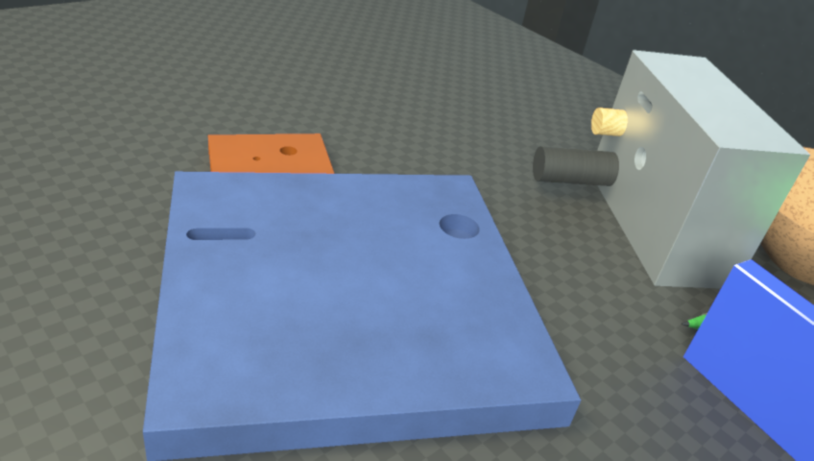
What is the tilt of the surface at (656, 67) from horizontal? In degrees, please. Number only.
1
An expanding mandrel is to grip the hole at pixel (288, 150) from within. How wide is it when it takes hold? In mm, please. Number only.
14
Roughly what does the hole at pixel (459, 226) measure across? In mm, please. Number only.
28
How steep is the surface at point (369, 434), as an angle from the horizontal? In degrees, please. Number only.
90
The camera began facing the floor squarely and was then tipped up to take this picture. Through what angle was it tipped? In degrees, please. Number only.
54
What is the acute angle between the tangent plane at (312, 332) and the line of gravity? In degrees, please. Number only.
90
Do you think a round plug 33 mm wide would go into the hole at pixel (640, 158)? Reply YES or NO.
NO
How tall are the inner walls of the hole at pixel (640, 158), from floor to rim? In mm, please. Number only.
6
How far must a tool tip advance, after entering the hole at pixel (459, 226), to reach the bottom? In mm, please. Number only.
13
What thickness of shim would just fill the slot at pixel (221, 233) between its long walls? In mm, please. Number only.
12
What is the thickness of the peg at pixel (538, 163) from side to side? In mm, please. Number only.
28
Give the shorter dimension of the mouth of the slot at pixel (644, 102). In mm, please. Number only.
8
